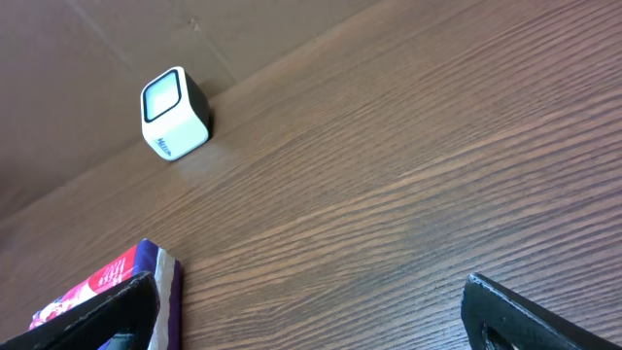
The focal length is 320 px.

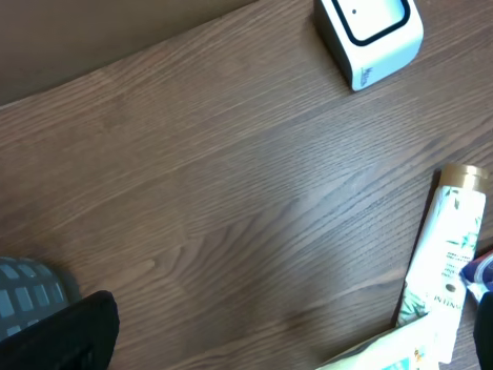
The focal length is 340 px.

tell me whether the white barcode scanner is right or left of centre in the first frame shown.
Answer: Left.
